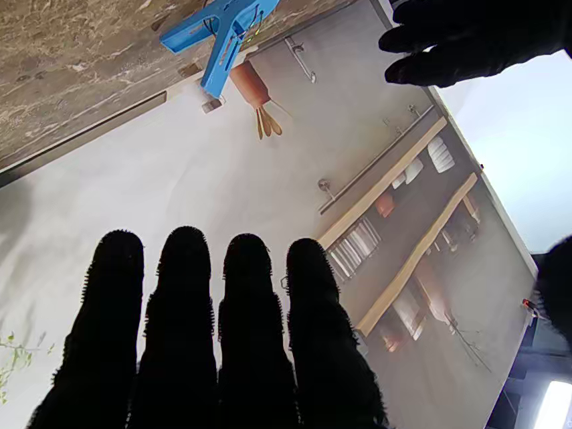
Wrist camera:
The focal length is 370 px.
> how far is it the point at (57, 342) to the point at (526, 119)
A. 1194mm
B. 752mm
A
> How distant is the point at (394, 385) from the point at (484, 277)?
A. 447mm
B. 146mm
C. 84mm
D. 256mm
A
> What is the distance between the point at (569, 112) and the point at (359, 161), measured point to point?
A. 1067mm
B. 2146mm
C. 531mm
C
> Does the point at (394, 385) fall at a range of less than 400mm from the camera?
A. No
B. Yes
A
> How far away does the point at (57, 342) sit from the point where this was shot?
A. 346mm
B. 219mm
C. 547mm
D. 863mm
C
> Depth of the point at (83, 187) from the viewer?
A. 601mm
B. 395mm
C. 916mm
A
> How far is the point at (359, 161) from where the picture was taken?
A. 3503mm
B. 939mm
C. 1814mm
B
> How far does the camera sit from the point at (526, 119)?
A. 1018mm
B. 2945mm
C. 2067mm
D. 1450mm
A
